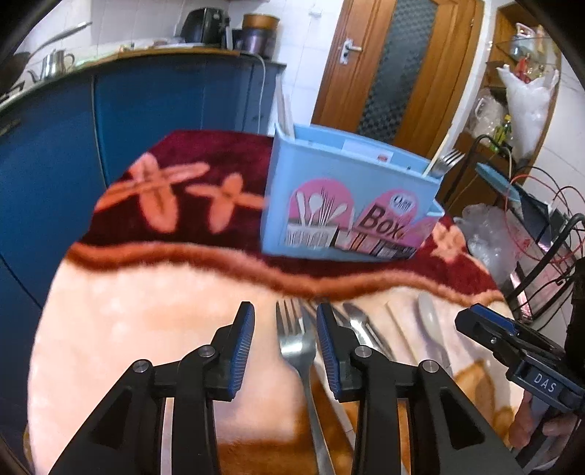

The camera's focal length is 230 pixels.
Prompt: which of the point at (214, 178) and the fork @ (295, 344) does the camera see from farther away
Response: The point at (214, 178)

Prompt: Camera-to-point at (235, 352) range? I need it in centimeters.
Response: 8.3 centimeters

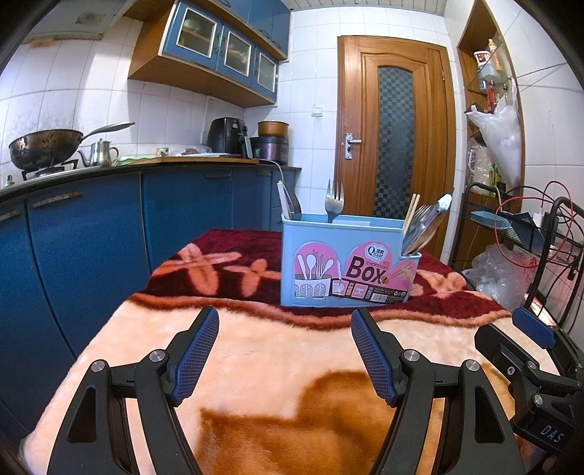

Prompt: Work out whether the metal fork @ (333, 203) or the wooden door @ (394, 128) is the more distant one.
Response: The wooden door

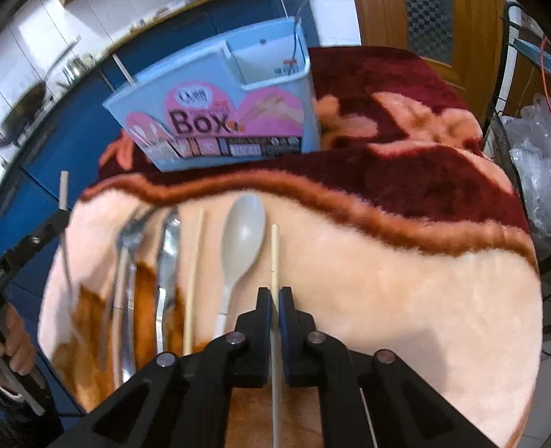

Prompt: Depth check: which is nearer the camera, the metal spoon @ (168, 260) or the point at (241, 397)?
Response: The point at (241, 397)

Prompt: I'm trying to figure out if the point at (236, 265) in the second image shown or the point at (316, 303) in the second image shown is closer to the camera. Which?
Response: The point at (316, 303) in the second image shown

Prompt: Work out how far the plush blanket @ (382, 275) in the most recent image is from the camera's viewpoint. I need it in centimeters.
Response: 11.6 centimeters

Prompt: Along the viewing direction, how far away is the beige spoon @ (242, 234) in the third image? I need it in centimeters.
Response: 14.6 centimeters

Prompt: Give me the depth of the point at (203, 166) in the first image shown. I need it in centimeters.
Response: 28.7 centimeters

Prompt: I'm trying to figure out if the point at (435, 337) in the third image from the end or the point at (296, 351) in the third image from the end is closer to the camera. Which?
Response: The point at (296, 351) in the third image from the end

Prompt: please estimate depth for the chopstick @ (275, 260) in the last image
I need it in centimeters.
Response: 13.5 centimeters

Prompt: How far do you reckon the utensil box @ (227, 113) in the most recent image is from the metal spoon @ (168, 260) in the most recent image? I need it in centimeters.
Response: 12.0 centimeters

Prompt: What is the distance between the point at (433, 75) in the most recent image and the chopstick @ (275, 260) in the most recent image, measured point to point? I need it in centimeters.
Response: 34.0 centimeters

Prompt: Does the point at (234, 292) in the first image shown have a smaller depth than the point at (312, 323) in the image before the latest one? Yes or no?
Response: Yes

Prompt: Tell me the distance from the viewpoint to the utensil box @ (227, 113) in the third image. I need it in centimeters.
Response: 15.5 centimeters

